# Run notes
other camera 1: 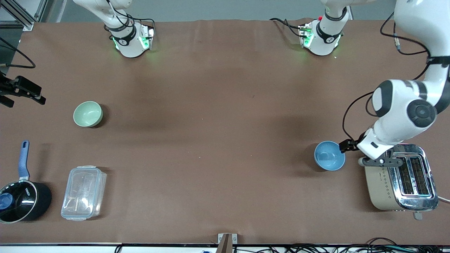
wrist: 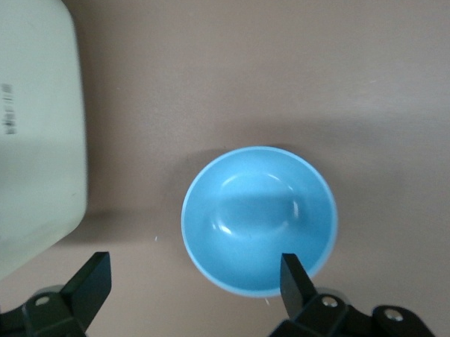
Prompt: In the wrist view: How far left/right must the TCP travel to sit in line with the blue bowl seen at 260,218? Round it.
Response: 6 cm to the right

